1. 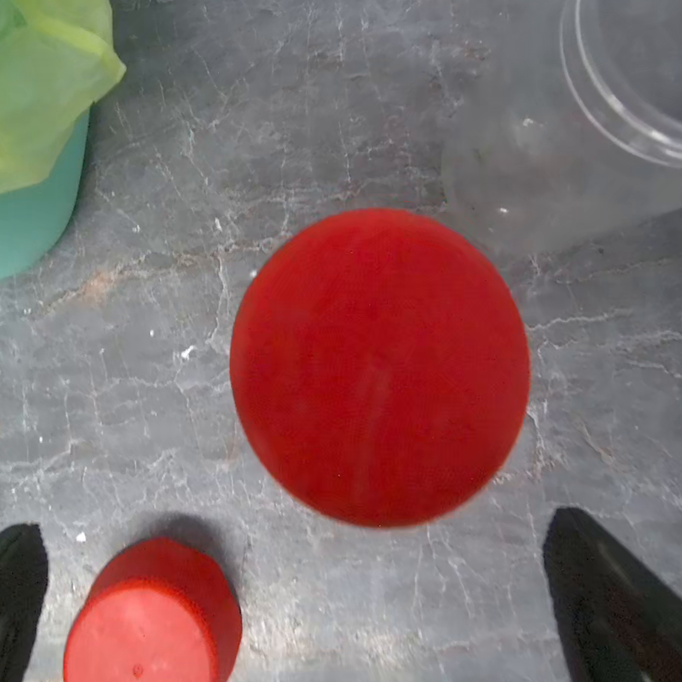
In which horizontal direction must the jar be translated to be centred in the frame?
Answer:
Left.
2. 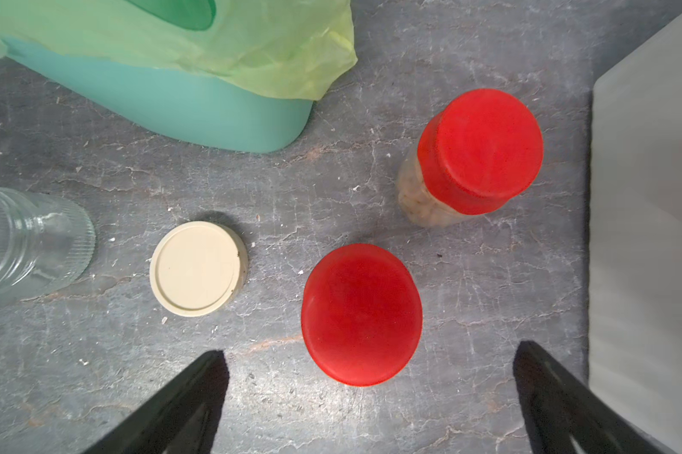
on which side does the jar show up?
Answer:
Left.
